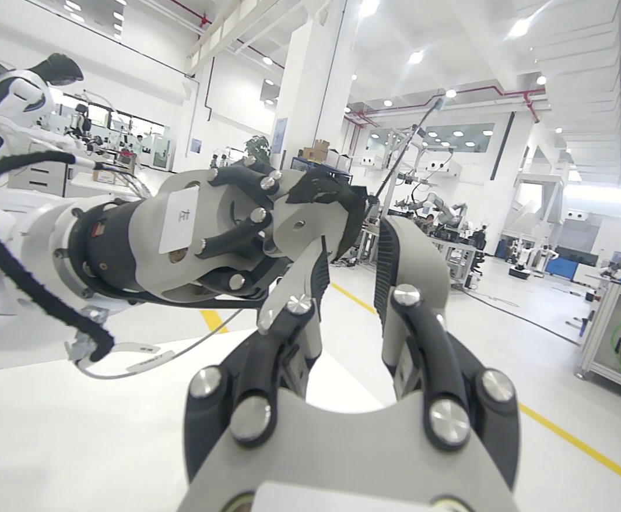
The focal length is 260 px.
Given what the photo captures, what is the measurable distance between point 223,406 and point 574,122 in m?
7.415

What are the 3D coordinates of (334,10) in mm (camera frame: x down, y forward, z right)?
(-4341, 4218, 448)

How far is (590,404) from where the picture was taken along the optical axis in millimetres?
1722

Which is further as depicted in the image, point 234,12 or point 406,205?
point 234,12

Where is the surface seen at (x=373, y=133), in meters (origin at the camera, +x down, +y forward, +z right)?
(-3.391, 6.693, 1.769)

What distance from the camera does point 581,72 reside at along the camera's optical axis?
341.9cm

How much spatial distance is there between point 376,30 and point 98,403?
6.792 m

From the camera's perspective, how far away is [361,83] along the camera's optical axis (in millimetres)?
6199

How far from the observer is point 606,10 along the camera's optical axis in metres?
2.638

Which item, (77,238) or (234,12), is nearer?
(77,238)

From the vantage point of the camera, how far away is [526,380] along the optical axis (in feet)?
6.151

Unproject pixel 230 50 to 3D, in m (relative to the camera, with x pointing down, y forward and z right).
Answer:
(-5.197, 6.557, -1.941)

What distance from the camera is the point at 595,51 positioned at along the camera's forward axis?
3.065 meters

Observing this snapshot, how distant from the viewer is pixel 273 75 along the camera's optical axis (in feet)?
22.284

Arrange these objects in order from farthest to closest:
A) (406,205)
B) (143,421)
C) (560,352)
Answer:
1. (406,205)
2. (560,352)
3. (143,421)

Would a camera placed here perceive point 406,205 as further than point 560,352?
Yes

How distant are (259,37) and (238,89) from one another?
51.48 inches

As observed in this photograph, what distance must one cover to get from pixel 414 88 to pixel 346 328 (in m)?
6.356

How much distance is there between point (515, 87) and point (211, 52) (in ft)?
22.564

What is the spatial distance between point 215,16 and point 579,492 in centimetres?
915.5

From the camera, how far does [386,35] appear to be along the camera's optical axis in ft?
16.041

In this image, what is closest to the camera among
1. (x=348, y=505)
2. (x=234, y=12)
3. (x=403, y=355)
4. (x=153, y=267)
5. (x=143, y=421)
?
(x=348, y=505)

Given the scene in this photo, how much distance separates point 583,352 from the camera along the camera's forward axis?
82.44 inches
